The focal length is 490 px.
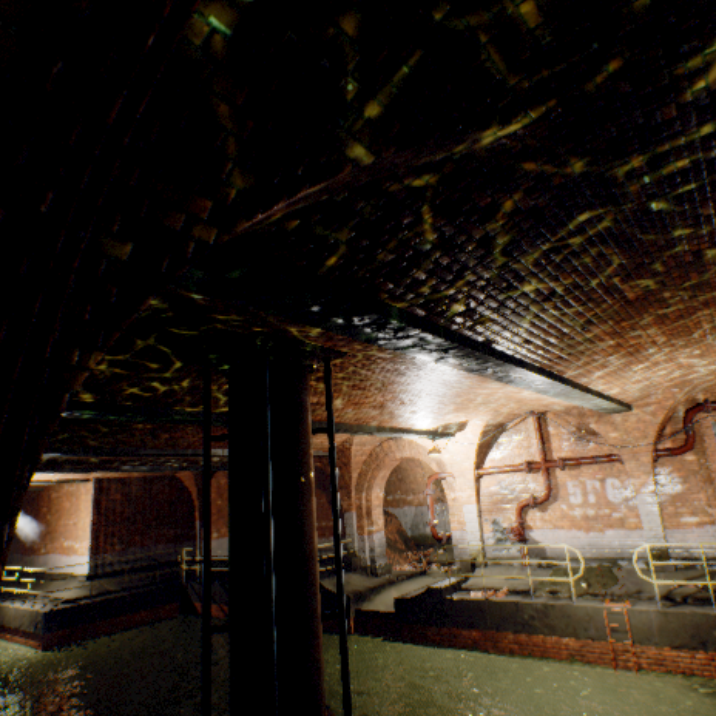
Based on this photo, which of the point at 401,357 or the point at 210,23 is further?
the point at 401,357

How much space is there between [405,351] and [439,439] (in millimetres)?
10365

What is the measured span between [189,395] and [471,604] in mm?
9369

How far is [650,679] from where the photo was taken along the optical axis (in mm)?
9945

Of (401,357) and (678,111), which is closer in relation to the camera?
(678,111)

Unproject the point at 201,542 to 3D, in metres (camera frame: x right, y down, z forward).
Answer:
(-7.38, 8.78, 23.82)

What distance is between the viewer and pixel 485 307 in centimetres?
481

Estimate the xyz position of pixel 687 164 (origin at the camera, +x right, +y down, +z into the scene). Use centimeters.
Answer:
(217, -127, 315)

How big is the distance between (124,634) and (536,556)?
15.1 m

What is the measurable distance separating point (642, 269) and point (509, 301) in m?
1.32

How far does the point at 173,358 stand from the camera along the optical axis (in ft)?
21.2

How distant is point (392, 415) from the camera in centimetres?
1159

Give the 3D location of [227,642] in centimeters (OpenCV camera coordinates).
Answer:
(-474, 1048, 1834)

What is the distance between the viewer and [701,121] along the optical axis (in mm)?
2759

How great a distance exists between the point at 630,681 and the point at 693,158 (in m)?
11.4

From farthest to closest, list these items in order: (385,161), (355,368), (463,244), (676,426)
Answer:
(676,426) → (355,368) → (463,244) → (385,161)

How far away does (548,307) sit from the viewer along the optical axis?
5.19m

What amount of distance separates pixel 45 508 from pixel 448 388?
22346 millimetres

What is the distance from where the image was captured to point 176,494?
23.6m

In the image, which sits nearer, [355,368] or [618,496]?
[355,368]

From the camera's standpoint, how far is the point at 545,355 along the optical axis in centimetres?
666

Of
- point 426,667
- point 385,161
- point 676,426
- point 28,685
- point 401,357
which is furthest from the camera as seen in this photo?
point 28,685

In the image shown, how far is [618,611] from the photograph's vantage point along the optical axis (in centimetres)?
1046
